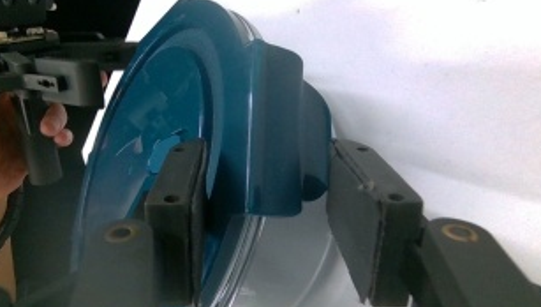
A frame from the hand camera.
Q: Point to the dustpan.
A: This photo doesn't show any dustpan.
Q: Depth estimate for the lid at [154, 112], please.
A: Maybe 169 mm.
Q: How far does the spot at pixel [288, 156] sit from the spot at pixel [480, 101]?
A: They're about 77 mm apart.
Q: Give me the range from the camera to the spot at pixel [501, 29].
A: Roughly 127 mm from the viewpoint.
